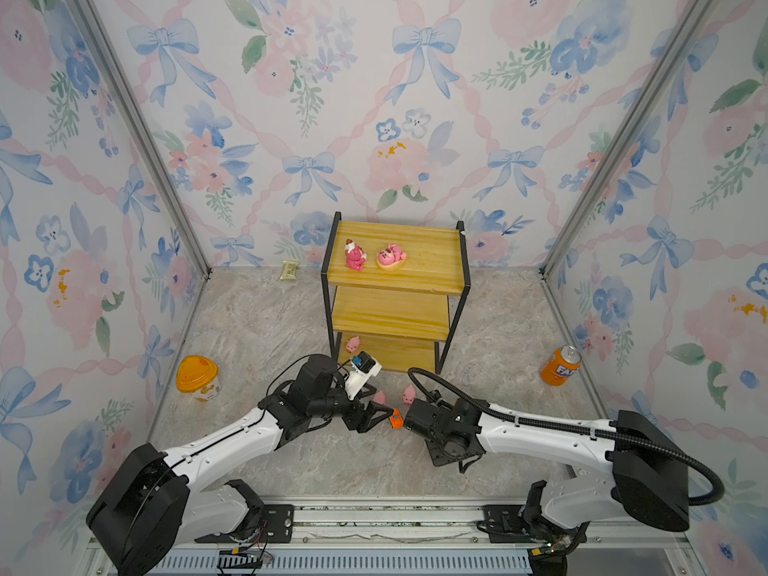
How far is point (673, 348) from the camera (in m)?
0.77
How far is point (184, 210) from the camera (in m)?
1.07
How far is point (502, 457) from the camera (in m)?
0.85
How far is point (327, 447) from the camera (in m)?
0.86
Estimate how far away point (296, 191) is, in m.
1.04
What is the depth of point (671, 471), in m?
0.45
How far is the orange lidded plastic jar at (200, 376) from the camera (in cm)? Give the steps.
Real span: about 8.9 cm
Edges: (192, 393), (209, 358)
Span in pixels = sqrt((209 - 192)^2 + (393 - 358)^2) = 39 px
Focal length: about 360 px
Depth = focal length * real span / span in pixels = 360 * 8.9 / 39 = 82.2 cm
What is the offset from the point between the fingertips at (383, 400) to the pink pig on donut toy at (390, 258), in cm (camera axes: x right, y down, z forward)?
0.9, -30.3, -5.9
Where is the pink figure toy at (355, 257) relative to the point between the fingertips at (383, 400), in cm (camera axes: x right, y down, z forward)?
-6.0, -30.4, -6.9
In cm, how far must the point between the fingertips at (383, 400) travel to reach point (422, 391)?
8.8
